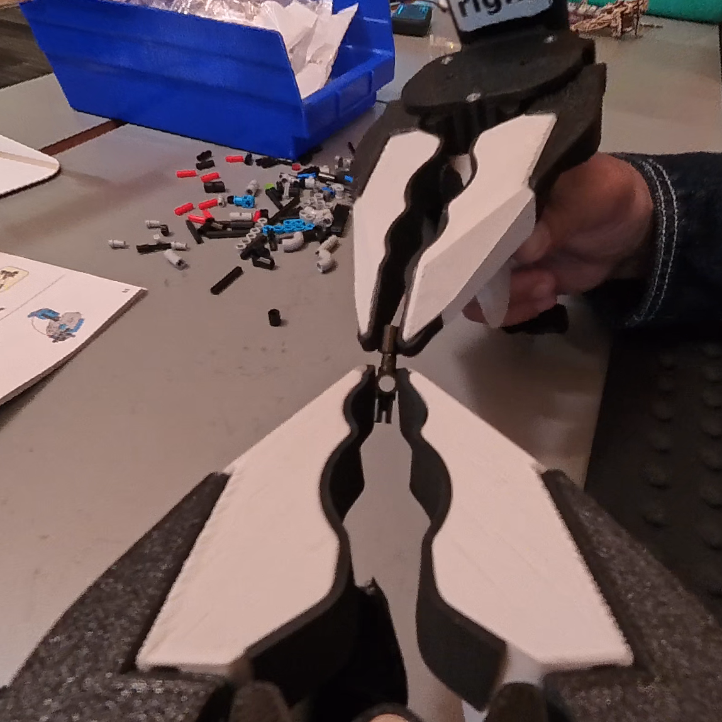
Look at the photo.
What's the z-distance of pixel (445, 700) from the camera?
Answer: About 16.5 centimetres
Estimate the extra distance from the camera to the blue bin near (209, 63) compared with the dark peg near (388, 341).
Answer: About 32.1 centimetres
distance pixel (173, 192) and the blue bin near (209, 63)
Answer: About 11.5 centimetres
The dark peg near (388, 341) and pixel (419, 30): distance?
Answer: About 89.9 centimetres
From this vantage point, how far off is pixel (419, 30)?
Answer: About 88.1 centimetres
is pixel (636, 93) nearer to camera compared to pixel (3, 245)
Answer yes or no.
Answer: No
